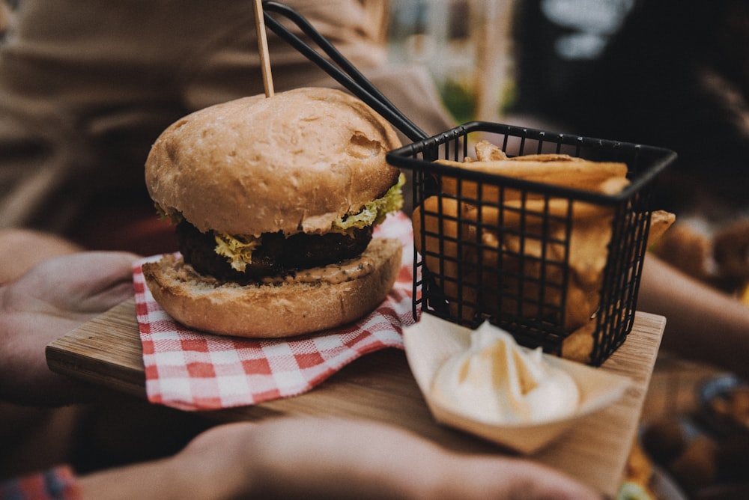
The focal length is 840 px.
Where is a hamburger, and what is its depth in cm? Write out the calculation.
Pixel: (276, 213)
Edges: (168, 312), (381, 117)
Apparent size = √((381 - 168)² + (312 - 117)²) = 289 px
Real size ≈ 12.5 cm
Distance = focal length · real size / apparent size = 840 · 12.5 / 289 = 36.3 cm
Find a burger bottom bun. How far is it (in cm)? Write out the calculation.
Pixel: (270, 299)
Edges: (160, 303), (389, 290)
Apparent size = √((389 - 160)² + (303 - 290)²) = 229 px
Real size ≈ 10.0 cm
Distance = focal length · real size / apparent size = 840 · 10.0 / 229 = 36.7 cm
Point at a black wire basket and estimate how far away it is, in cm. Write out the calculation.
Pixel: (529, 239)
Edges: (389, 160), (639, 279)
Apparent size = √((639 - 389)² + (279 - 160)²) = 277 px
Real size ≈ 10.9 cm
Distance = focal length · real size / apparent size = 840 · 10.9 / 277 = 33.1 cm
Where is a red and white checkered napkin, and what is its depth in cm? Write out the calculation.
Pixel: (261, 361)
Edges: (147, 377), (410, 310)
Apparent size = √((410 - 147)² + (377 - 310)²) = 271 px
Real size ≈ 11.4 cm
Distance = focal length · real size / apparent size = 840 · 11.4 / 271 = 35.3 cm
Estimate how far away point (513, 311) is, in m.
0.34
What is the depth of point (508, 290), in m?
0.34
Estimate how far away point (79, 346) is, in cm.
36.8
